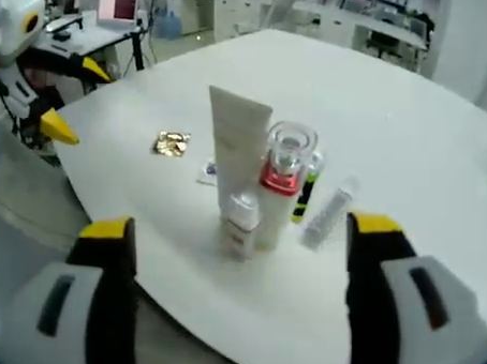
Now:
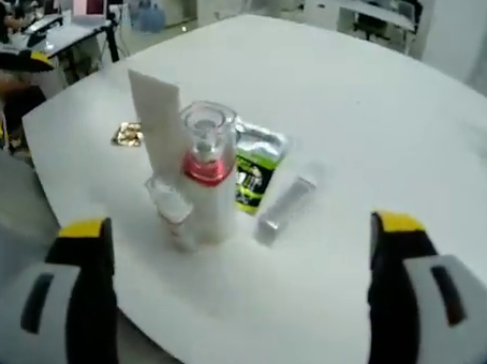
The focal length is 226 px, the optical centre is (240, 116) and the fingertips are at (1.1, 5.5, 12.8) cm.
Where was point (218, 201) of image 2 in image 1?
[287, 211]
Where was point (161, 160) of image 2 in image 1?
[239, 172]
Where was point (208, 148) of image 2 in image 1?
[290, 163]
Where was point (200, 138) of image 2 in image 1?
[286, 154]
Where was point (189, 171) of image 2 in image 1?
[268, 183]
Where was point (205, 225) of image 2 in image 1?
[265, 232]
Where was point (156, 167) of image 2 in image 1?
[233, 179]
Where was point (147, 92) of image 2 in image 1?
[232, 108]
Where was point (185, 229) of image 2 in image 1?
[250, 237]
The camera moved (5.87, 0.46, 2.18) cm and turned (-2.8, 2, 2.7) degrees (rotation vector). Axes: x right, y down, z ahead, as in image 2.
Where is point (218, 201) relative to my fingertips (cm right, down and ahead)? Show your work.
In image 1: (287, 211)
Lens distortion: too large to triangulate
Depth by eye ≈ 17.9 cm
Right of the camera ≈ -1.9 cm
Down from the camera ≈ 7.2 cm
From the fingertips = (right, down, depth) − fingertips = (-1.9, 7.2, 17.9) − (1.1, 5.5, 12.8) = (-3.0, 1.7, 5.1) cm
Would closing now pinch that exact spot? no
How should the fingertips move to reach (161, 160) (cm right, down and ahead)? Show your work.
In image 1: (239, 172)
Lens distortion: too large to triangulate
Depth by eye ≈ 18.8 cm
Right of the camera ≈ -7.0 cm
Down from the camera ≈ 3.9 cm
From the fingertips = (right, down, depth) − fingertips = (-7.0, 3.9, 18.8) − (1.1, 5.5, 12.8) = (-8.1, -1.6, 6.0) cm
Would closing now pinch that exact spot? no
